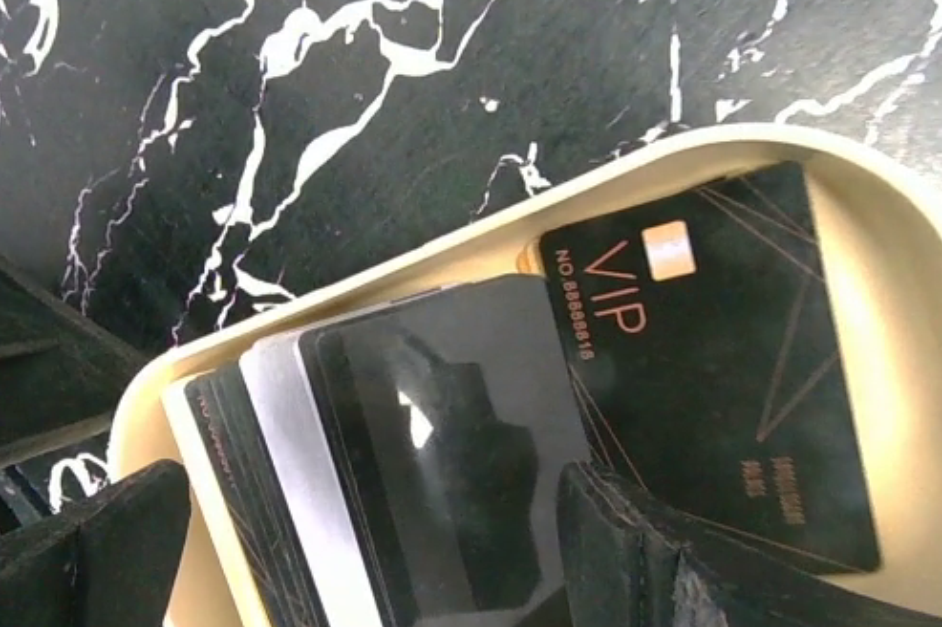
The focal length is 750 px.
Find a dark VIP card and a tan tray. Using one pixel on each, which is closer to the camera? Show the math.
Dark VIP card: pixel (688, 299), depth ≈ 15.6 cm
Tan tray: pixel (931, 369), depth ≈ 13.4 cm
Compare the depths: 13.4 < 15.6
Closer: tan tray
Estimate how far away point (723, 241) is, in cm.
15.0
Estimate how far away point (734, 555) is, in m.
0.094
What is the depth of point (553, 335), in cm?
16.2
